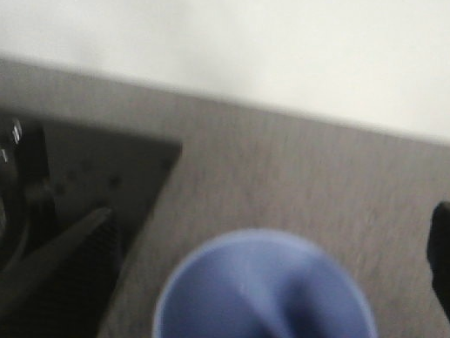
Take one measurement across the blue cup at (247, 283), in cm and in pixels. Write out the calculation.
True size: about 7.8 cm
Edges: (166, 283), (354, 283)
Size in pixels = 354 - 166 = 188 px
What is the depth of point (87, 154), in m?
0.378
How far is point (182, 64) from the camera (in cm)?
48.9
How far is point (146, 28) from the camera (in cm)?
46.8
